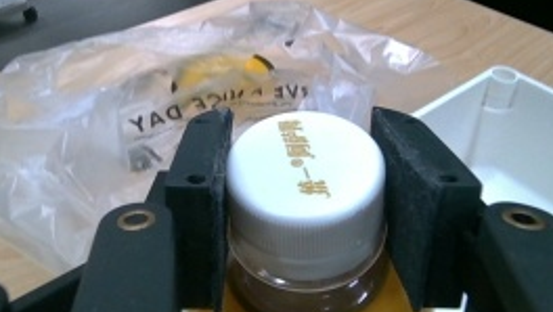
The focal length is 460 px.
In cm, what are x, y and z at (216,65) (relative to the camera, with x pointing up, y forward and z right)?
(7.4, 36.6, -4.9)

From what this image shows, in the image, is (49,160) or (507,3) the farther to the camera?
(507,3)

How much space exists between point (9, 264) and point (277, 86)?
0.24m

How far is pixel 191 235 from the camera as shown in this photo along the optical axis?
7.3 centimetres

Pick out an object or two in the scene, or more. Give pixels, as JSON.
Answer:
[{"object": "white cap", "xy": [306, 172]}]

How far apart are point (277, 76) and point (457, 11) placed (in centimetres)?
29.0

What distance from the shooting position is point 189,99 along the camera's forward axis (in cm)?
37.9

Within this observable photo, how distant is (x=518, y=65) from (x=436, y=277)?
0.46 metres

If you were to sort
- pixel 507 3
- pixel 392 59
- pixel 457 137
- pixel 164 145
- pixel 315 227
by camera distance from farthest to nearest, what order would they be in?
pixel 507 3
pixel 164 145
pixel 392 59
pixel 457 137
pixel 315 227

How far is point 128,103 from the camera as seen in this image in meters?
0.36

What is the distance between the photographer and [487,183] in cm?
34.7

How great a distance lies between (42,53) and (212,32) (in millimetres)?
132

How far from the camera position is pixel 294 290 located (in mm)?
81

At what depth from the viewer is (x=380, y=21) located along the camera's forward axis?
0.53 metres

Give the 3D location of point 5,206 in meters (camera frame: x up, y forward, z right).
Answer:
(-0.026, 0.227, -0.138)

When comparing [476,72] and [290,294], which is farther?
[476,72]

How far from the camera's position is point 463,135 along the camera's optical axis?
1.077 ft

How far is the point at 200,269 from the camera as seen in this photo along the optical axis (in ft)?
0.25
